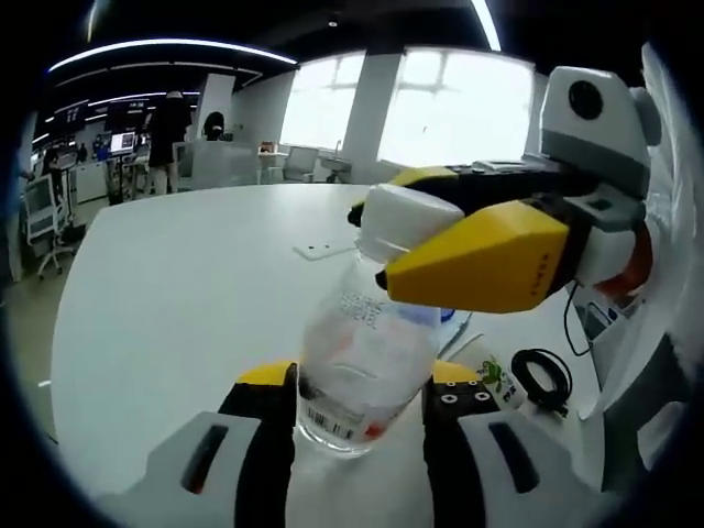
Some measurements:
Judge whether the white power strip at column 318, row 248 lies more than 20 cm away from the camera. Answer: Yes.
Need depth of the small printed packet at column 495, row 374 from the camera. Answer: About 15.4 cm.
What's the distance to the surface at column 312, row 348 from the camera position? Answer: About 8.1 cm.
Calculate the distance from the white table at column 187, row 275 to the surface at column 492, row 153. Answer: About 270.8 cm.
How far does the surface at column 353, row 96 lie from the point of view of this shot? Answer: About 281.9 cm.
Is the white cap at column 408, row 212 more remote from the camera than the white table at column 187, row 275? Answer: No.
